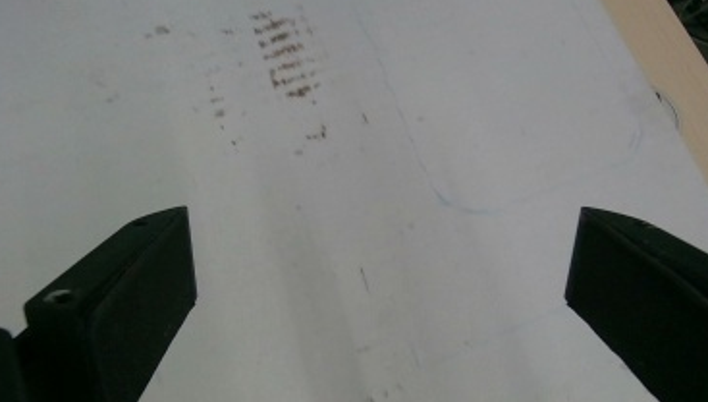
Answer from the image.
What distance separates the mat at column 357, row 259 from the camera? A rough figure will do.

Approximately 26cm.

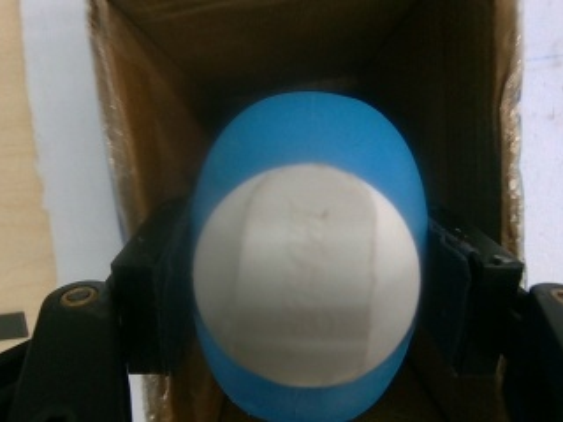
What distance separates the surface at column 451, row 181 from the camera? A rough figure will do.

Approximately 13cm.

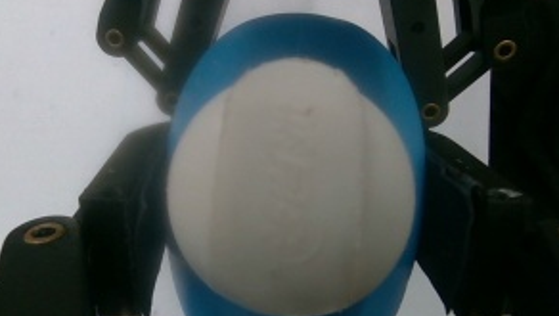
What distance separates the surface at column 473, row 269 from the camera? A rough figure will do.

Approximately 7cm.

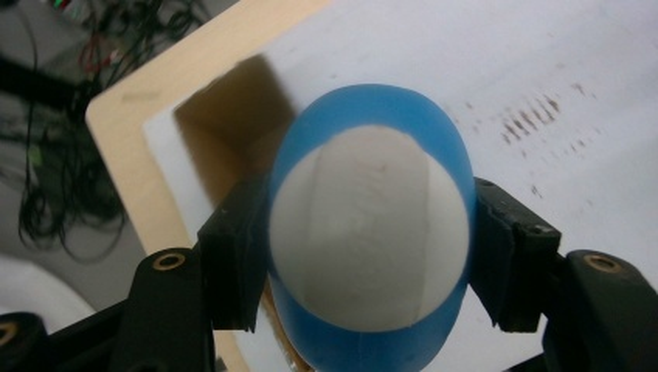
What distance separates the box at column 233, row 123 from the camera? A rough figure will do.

Approximately 37cm.

